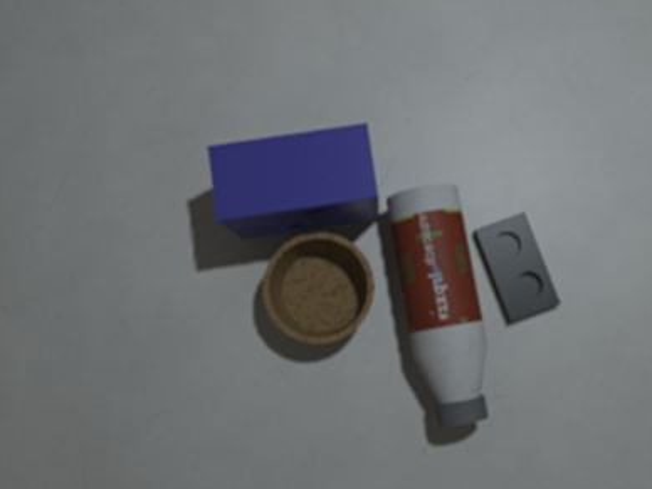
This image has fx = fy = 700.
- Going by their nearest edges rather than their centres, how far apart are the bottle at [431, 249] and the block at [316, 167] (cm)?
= 0.5
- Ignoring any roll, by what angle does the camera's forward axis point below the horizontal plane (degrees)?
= 80
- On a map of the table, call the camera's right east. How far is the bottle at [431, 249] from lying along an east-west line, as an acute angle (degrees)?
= 81
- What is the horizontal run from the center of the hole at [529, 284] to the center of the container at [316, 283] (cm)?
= 12.9
